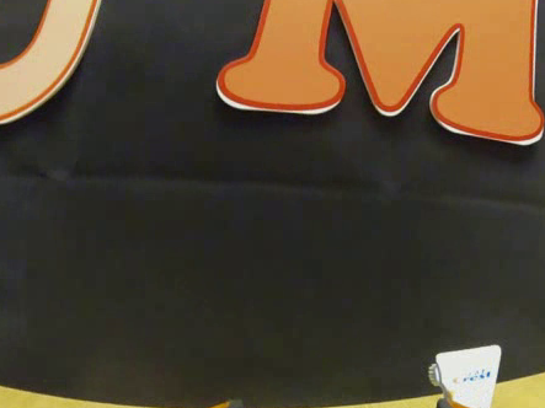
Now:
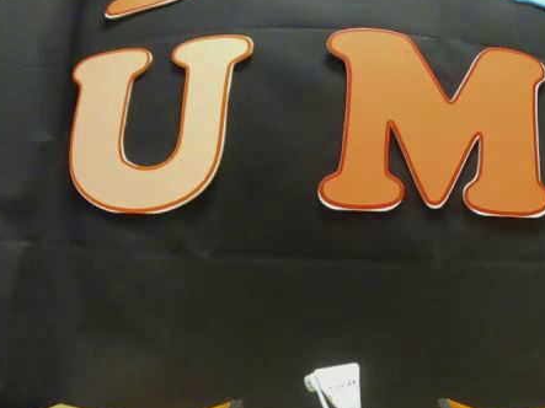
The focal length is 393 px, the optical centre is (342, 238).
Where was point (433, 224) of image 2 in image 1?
[385, 141]
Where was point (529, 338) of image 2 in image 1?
[494, 300]
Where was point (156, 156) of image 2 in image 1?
[12, 51]
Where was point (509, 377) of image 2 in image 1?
hidden
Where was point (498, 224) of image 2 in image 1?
[474, 148]
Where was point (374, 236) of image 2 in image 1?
[299, 153]
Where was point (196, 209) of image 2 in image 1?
[54, 115]
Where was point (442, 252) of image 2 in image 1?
[393, 181]
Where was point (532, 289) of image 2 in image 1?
[504, 239]
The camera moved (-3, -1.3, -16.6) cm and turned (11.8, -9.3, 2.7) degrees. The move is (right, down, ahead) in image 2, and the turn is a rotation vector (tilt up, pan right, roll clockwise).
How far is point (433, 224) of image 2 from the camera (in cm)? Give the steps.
In image 1: (385, 141)
Lens distortion: too large to triangulate
Depth ~ 55.6 cm
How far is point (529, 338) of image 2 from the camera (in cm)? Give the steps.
In image 1: (494, 300)
Lens distortion: too large to triangulate
Depth ~ 59.0 cm
